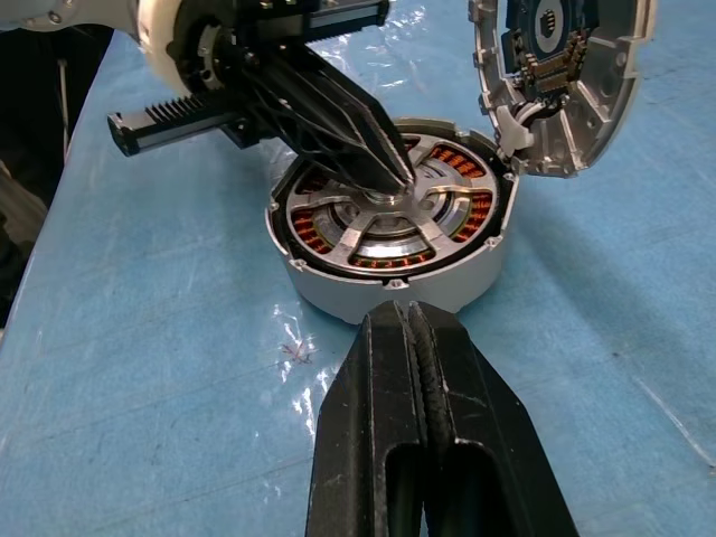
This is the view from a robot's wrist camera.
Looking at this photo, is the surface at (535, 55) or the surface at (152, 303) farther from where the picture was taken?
surface at (152, 303)
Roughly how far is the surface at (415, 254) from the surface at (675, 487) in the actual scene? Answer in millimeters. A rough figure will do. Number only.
99
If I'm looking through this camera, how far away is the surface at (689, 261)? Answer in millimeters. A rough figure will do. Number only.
167
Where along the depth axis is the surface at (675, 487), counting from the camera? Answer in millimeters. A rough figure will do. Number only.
124
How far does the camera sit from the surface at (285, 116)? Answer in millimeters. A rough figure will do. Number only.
153
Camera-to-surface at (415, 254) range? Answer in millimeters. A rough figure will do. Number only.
146
